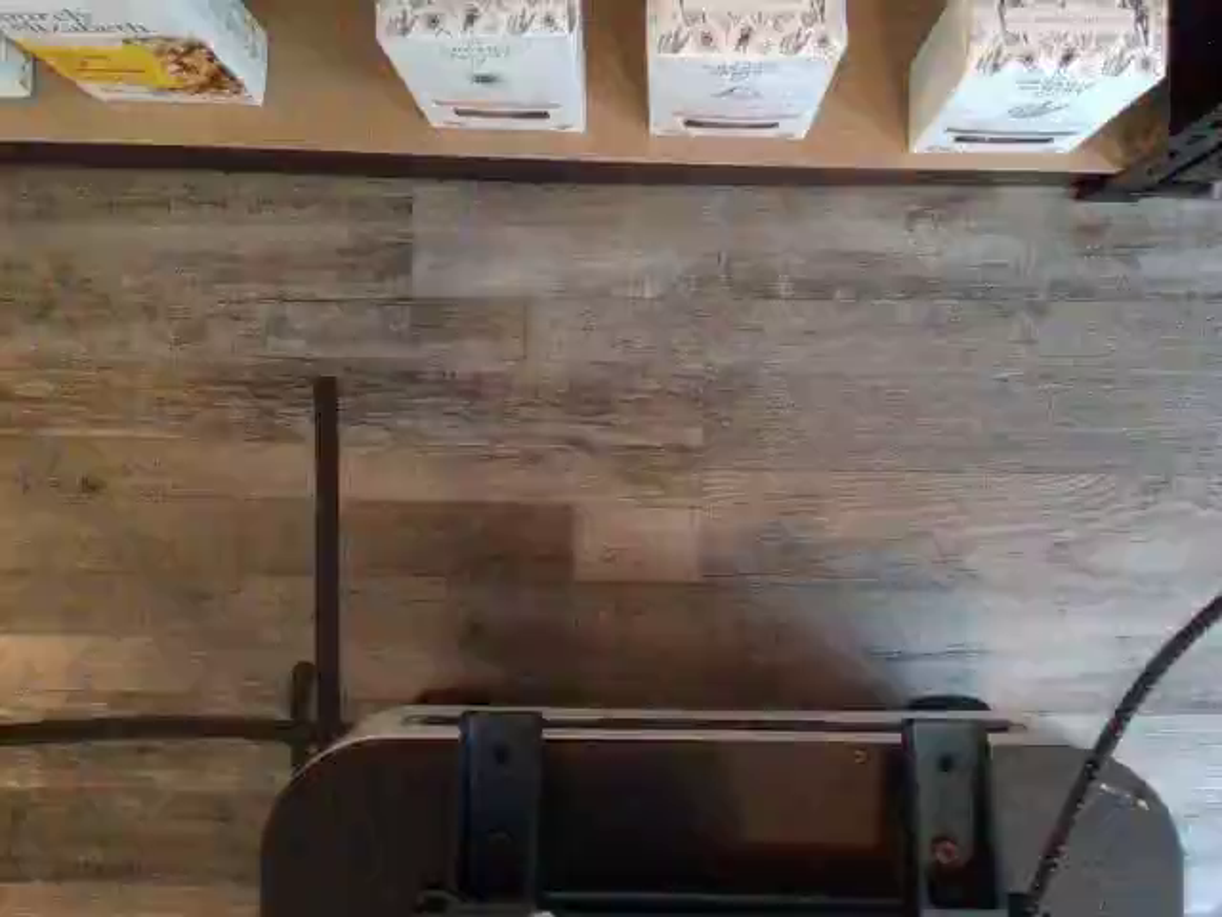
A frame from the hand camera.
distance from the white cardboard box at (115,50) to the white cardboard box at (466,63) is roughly 25.6 centimetres
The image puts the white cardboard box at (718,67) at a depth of 72.7 centimetres.
